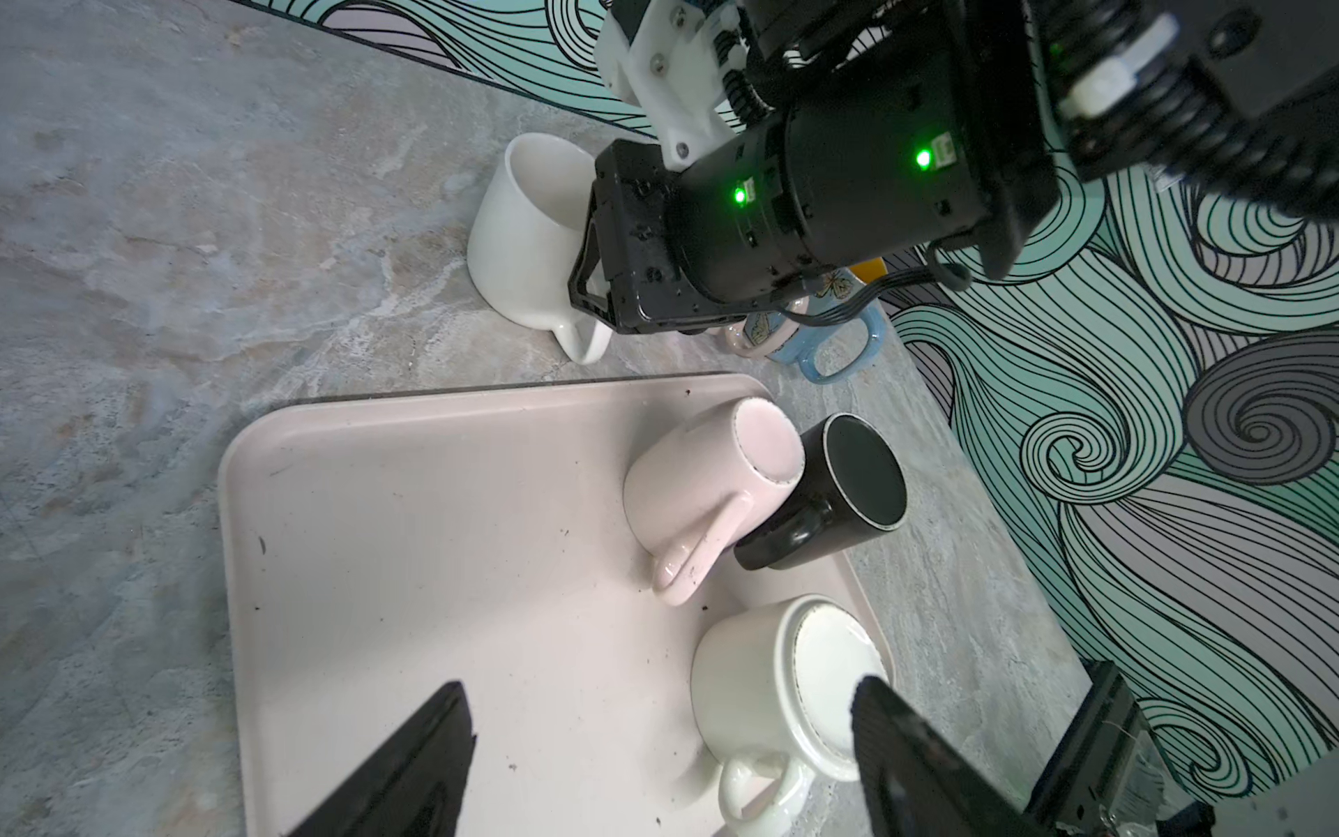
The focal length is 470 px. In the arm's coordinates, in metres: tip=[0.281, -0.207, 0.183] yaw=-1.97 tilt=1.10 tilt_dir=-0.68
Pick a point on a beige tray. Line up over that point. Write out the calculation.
Beige tray: at (434, 553)
Where the gripper would land: (477, 733)
Gap right in the image ~ -0.037 m
Gap up in the image ~ 0.075 m
Image right, in the arm's axes = (cos(yaw), sin(yaw)) = (cos(-1.97), sin(-1.97)) = (-0.389, -0.921)
Image up, in the arm's axes = (-sin(yaw), cos(yaw)) = (0.921, -0.389)
Move = gap right * image right + gap up * image up = -0.037 * (-0.389, -0.921) + 0.075 * (0.921, -0.389) = (0.083, 0.005) m
New position = tip + move = (0.281, -0.207) + (0.083, 0.005) = (0.364, -0.202) m
Distance to move = sqrt(0.083**2 + 0.005**2) = 0.083 m
Lined up to begin with (within 0.02 m)? 0.083 >= 0.02, so no
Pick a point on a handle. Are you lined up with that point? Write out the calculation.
Handle: at (676, 577)
Where the gripper would land: (477, 733)
Gap right in the image ~ 0.085 m
Gap up in the image ~ 0.068 m
Image right, in the arm's axes = (cos(yaw), sin(yaw)) = (cos(-1.97), sin(-1.97)) = (-0.389, -0.921)
Image up, in the arm's axes = (-sin(yaw), cos(yaw)) = (0.921, -0.389)
Move = gap right * image right + gap up * image up = 0.085 * (-0.389, -0.921) + 0.068 * (0.921, -0.389) = (0.030, -0.105) m
New position = tip + move = (0.281, -0.207) + (0.030, -0.105) = (0.311, -0.312) m
Distance to move = sqrt(0.030**2 + (-0.105)**2) = 0.109 m
Lined up (within 0.02 m)? 0.109 >= 0.02, so no
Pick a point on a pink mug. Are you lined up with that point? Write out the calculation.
Pink mug: at (713, 478)
Where the gripper would land: (477, 733)
Gap right in the image ~ 0.085 m
Gap up in the image ~ 0.109 m
Image right, in the arm's axes = (cos(yaw), sin(yaw)) = (cos(-1.97), sin(-1.97)) = (-0.389, -0.921)
Image up, in the arm's axes = (-sin(yaw), cos(yaw)) = (0.921, -0.389)
Move = gap right * image right + gap up * image up = 0.085 * (-0.389, -0.921) + 0.109 * (0.921, -0.389) = (0.067, -0.121) m
New position = tip + move = (0.281, -0.207) + (0.067, -0.121) = (0.348, -0.328) m
Distance to move = sqrt(0.067**2 + (-0.121)**2) = 0.138 m
Lined up (within 0.02 m)? 0.138 >= 0.02, so no
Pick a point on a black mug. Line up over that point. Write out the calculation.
Black mug: at (844, 503)
Where the gripper would land: (477, 733)
Gap right in the image ~ 0.175 m
Gap up in the image ~ 0.110 m
Image right, in the arm's axes = (cos(yaw), sin(yaw)) = (cos(-1.97), sin(-1.97)) = (-0.389, -0.921)
Image up, in the arm's axes = (-sin(yaw), cos(yaw)) = (0.921, -0.389)
Move = gap right * image right + gap up * image up = 0.175 * (-0.389, -0.921) + 0.110 * (0.921, -0.389) = (0.033, -0.204) m
New position = tip + move = (0.281, -0.207) + (0.033, -0.204) = (0.314, -0.411) m
Distance to move = sqrt(0.033**2 + (-0.204)**2) = 0.207 m
Lined up to begin with (within 0.02 m)? 0.207 >= 0.02, so no
